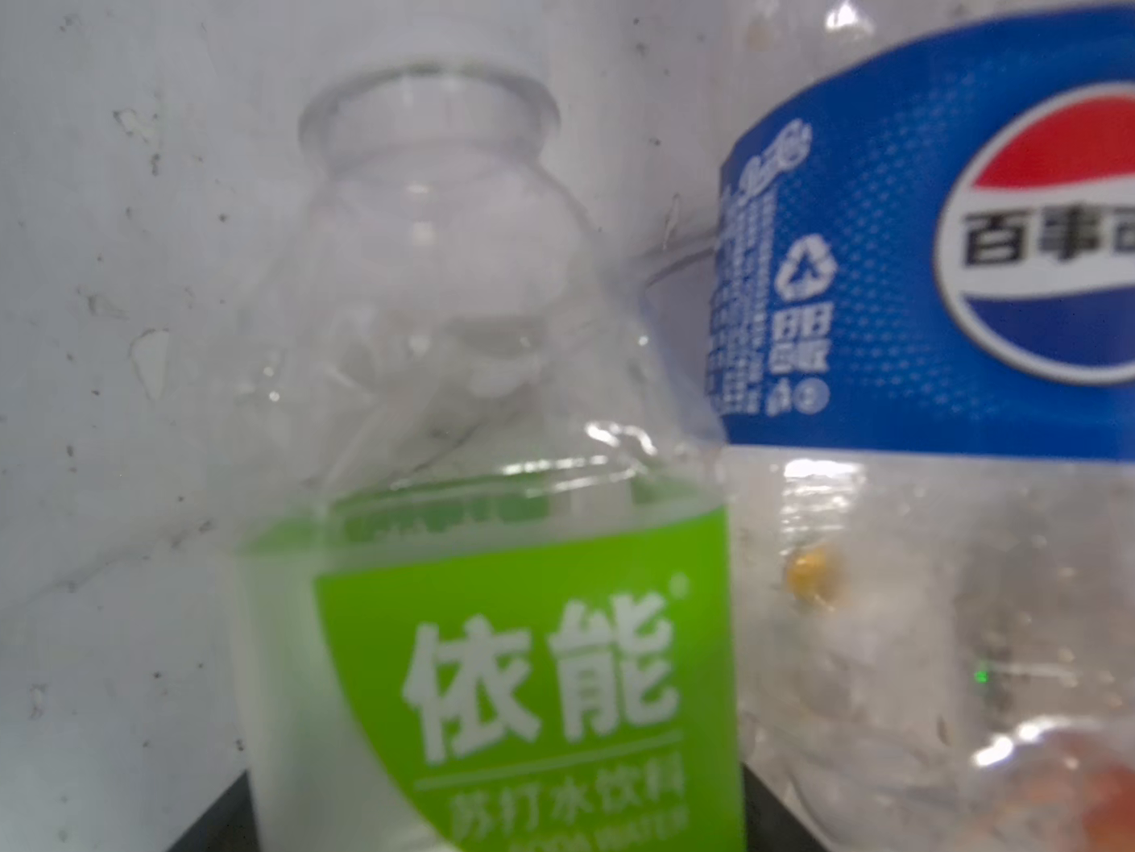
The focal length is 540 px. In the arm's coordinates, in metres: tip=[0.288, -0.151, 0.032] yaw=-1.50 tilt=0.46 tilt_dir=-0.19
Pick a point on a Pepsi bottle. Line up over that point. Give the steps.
Pepsi bottle: pixel (980, 172)
Going straight down, the gripper lands at: (487, 744)
Offset right in the image ≈ 0.043 m
Offset up in the image ≈ 0.079 m
Image right, in the arm's axes = (cos(yaw), sin(yaw)) = (cos(-1.50), sin(-1.50)) = (0.071, -0.997)
Image up, in the arm's axes = (-sin(yaw), cos(yaw)) = (0.997, 0.071)
Move = offset right * image right + offset up * image up = 0.043 * (0.071, -0.997) + 0.079 * (0.997, 0.071) = (0.082, -0.037) m
Goal = tip + move = (0.288, -0.151) + (0.082, -0.037) = (0.370, -0.188) m
Length of the move = sqrt(0.082^2 + (-0.037)^2) = 0.090 m
Lined up already (within 0.02 m)? 0.090 >= 0.02, so no
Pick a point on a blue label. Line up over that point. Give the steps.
Blue label: pixel (975, 253)
Going straight down, the gripper lands at: (487, 744)
Offset right in the image ≈ 0.043 m
Offset up in the image ≈ 0.072 m
Image right, in the arm's axes = (cos(yaw), sin(yaw)) = (cos(-1.50), sin(-1.50)) = (0.071, -0.997)
Image up, in the arm's axes = (-sin(yaw), cos(yaw)) = (0.997, 0.071)
Move = offset right * image right + offset up * image up = 0.043 * (0.071, -0.997) + 0.072 * (0.997, 0.071) = (0.075, -0.038) m
Goal = tip + move = (0.288, -0.151) + (0.075, -0.038) = (0.363, -0.189) m
Length of the move = sqrt(0.075^2 + (-0.038)^2) = 0.084 m
Lined up already (within 0.02 m)? 0.084 >= 0.02, so no
